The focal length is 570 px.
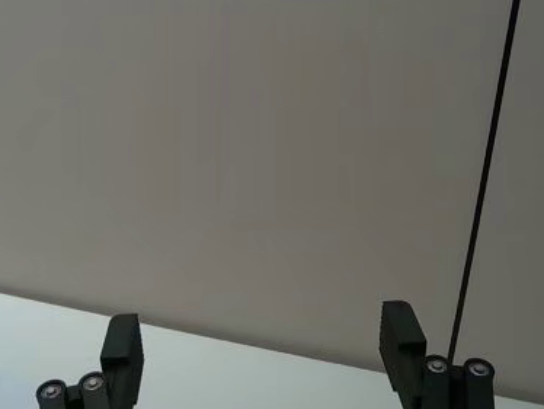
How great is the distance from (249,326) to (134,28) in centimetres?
26.2

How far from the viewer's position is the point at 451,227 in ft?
1.413

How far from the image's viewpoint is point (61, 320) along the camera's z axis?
49.4 centimetres

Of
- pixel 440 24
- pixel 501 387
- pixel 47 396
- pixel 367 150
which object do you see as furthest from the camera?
pixel 501 387

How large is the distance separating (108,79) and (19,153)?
4.35 inches

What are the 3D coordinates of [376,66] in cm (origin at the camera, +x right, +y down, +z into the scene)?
(7.2, -9.7, 39.8)

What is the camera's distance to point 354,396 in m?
0.439

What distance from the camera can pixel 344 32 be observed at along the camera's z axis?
1.289 ft

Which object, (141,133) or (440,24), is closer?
(440,24)

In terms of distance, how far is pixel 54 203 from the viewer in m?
0.491

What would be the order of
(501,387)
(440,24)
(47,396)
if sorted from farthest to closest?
(501,387) > (440,24) > (47,396)

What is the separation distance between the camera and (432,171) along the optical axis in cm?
41.9

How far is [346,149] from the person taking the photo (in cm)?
42.5

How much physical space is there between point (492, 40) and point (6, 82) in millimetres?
376

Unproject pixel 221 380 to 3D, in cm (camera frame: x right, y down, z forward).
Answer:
(-3.9, 13.5, 44.5)

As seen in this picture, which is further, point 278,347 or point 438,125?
point 278,347

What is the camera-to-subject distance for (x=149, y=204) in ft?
1.549

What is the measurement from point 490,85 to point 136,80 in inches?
10.20

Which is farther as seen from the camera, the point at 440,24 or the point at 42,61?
the point at 42,61

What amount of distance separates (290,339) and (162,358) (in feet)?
0.355

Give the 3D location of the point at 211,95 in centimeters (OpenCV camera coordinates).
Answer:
(-4.6, -8.3, 43.1)

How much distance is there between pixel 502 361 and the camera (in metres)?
0.461

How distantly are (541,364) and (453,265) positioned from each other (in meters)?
0.106
